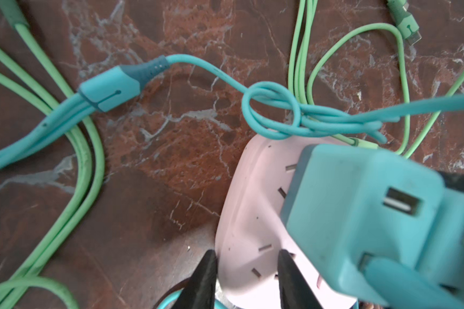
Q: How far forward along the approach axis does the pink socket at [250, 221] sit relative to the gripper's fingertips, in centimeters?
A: Ignoring sideways offset, the pink socket at [250, 221] is ahead of the fingertips along the gripper's pointing direction by 0.7 cm.
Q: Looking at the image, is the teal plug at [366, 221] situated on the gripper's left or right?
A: Compared with the jaws, the teal plug at [366, 221] is off to the right.
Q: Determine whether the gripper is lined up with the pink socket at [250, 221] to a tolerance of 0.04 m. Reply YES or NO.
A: YES
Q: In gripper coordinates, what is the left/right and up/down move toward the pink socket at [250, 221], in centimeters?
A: The alignment correction needed for the pink socket at [250, 221] in the gripper's frame is 0.2 cm right and 2.0 cm up.
